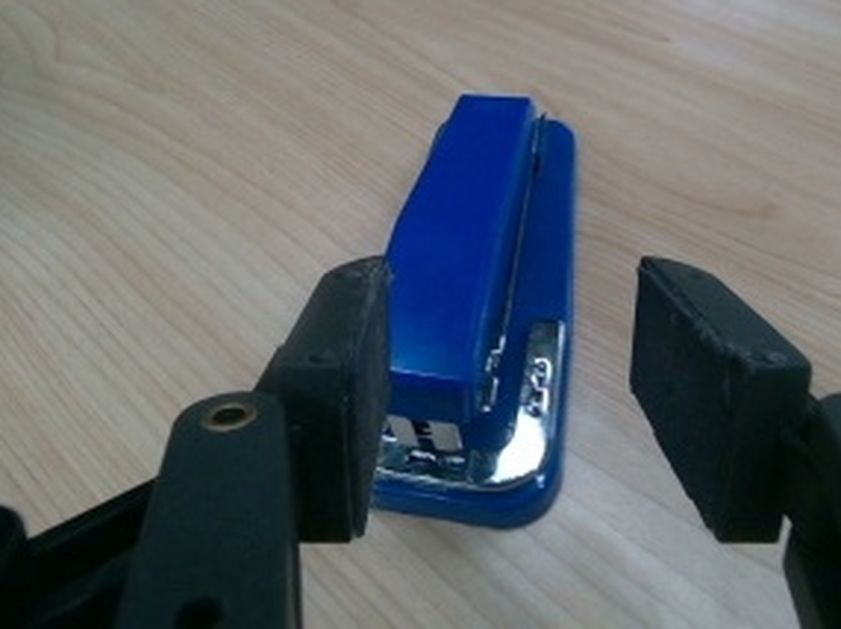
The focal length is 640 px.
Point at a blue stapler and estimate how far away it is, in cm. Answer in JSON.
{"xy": [480, 251], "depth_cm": 13.2}
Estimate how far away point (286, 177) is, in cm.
23.0
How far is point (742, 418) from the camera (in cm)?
7.2
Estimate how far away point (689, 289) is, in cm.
8.9
